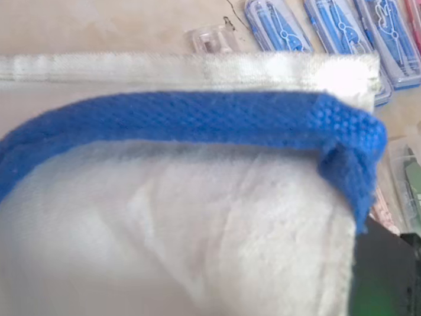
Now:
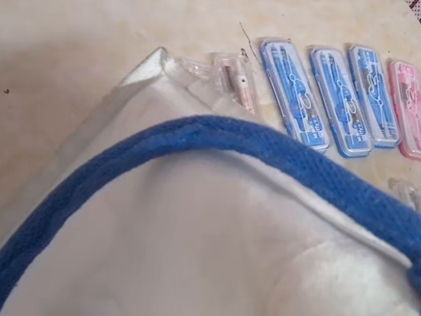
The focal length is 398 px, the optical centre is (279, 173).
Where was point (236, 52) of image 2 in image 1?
[217, 23]
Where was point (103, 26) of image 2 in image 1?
[71, 34]
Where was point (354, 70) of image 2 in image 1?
[359, 5]
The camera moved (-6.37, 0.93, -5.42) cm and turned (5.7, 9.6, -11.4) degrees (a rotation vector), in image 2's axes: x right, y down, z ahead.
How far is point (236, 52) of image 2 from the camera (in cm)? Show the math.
Match in image 1: (217, 23)
Lens distortion: small, but non-square pixels can throw off triangulation
Depth by eye ≈ 52.4 cm
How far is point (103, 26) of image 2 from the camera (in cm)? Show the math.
Match in image 1: (71, 34)
Lens distortion: small, but non-square pixels can throw off triangulation
Depth by eye ≈ 45.8 cm
